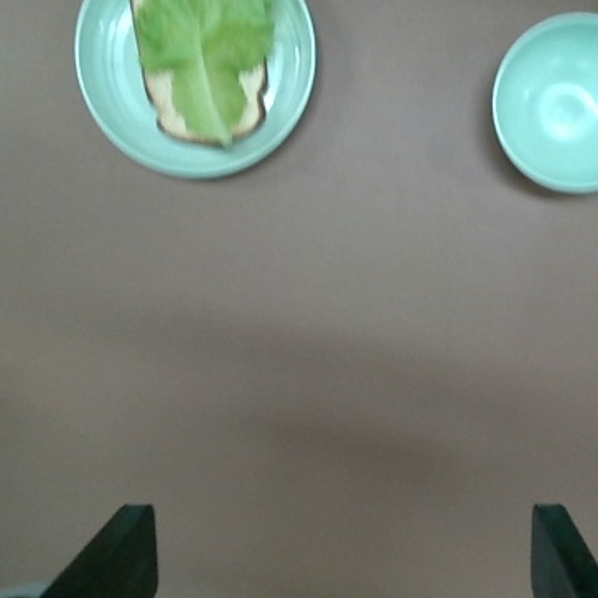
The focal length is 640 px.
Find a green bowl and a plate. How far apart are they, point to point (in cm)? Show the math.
Green bowl: at (580, 89), depth ≈ 53.2 cm
Plate: at (104, 43), depth ≈ 53.3 cm
Offset across the image ≈ 40.1 cm
Depth offset = 53.3 - 53.2 = 0.1 cm
Distance = √(offset across the image² + depth offset²) = √(40.1² + 0.1²) = 40.1 cm
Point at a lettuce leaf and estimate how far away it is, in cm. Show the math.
Location: (203, 23)
Edge pixels: (136, 38), (271, 42)
Size in pixels = √((271 - 136)² + (42 - 38)²) = 135 px
True size ≈ 11.2 cm
Depth = focal length · true size / size in pixels = 640 · 11.2 / 135 = 53.1 cm
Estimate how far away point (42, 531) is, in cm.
58.7
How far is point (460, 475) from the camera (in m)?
0.576
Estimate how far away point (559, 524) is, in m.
0.136
